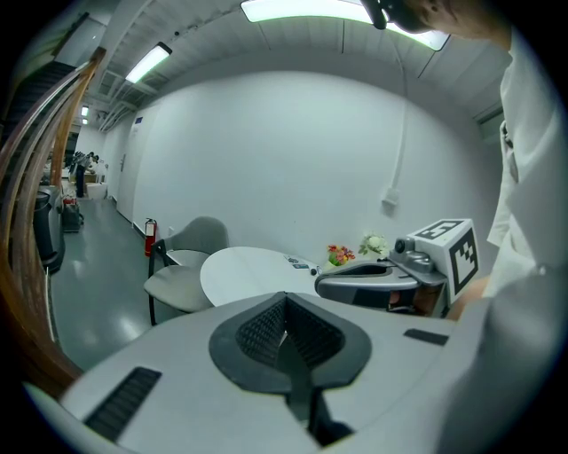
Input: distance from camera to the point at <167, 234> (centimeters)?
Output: 122.9
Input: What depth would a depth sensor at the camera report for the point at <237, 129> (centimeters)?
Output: 90.5
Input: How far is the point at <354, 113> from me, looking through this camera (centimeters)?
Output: 69.3
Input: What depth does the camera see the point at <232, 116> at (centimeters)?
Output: 90.4
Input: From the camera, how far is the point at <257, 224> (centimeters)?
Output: 93.8
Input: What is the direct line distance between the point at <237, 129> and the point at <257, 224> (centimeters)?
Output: 79.5
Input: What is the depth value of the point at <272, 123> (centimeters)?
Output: 83.7
